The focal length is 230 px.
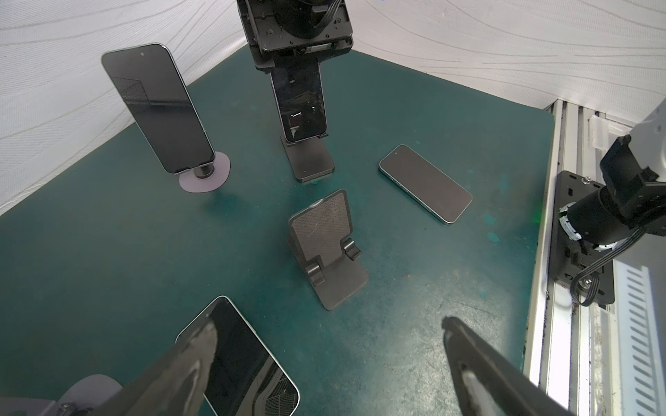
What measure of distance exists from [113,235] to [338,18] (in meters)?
0.41

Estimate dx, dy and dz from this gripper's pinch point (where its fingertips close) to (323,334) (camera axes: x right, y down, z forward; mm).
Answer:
(-7, 102, 190)

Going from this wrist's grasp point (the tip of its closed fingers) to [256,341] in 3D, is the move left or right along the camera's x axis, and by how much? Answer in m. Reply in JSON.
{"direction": "left", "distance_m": 0.086}

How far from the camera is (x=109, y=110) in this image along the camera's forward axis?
440 mm

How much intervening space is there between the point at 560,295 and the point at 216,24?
78.7cm

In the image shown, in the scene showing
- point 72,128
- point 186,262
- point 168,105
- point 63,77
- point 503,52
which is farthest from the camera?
point 503,52

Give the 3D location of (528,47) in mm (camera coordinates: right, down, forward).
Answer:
(397, -284, 466)

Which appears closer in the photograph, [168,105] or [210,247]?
[168,105]

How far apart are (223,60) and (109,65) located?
363mm

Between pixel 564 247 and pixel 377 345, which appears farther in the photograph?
pixel 564 247

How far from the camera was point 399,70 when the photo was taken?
1.820 feet

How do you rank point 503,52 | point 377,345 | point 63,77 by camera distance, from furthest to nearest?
point 503,52 > point 63,77 > point 377,345

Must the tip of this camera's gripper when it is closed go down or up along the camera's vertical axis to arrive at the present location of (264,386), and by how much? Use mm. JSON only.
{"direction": "down", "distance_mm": 139}

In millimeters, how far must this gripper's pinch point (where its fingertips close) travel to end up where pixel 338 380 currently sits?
218

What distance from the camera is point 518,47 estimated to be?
474mm

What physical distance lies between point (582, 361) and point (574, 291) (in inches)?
2.92

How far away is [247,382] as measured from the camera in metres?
0.26

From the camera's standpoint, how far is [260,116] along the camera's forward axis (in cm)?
47.7

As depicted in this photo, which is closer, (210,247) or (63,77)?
(210,247)

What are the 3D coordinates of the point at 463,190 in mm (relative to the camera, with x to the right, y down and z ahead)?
(217, -14, 379)

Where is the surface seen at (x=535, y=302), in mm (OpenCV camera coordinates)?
(266, 124, 302)

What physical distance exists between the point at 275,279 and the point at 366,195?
0.18 m

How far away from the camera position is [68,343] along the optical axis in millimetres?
279

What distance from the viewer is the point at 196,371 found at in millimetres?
82

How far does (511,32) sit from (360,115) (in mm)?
334

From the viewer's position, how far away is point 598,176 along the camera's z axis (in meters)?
0.40

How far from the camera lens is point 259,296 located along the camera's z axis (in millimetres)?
306
